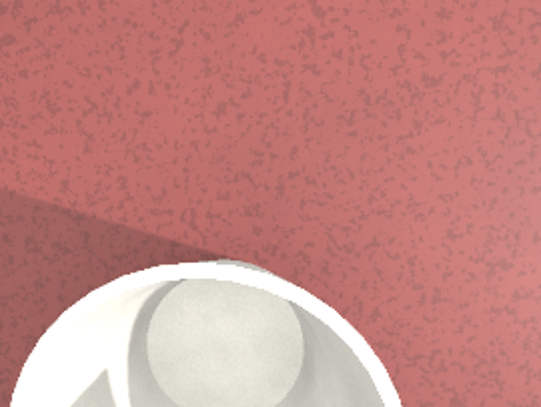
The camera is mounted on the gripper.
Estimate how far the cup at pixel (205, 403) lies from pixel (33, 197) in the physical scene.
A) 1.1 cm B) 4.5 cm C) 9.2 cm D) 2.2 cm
C

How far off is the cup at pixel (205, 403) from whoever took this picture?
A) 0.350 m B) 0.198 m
B

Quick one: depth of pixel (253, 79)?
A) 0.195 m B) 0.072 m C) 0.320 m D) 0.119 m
A

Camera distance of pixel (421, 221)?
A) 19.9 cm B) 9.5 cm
A

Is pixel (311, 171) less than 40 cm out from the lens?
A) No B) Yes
B

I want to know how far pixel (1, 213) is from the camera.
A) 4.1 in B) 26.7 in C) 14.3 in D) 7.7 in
D

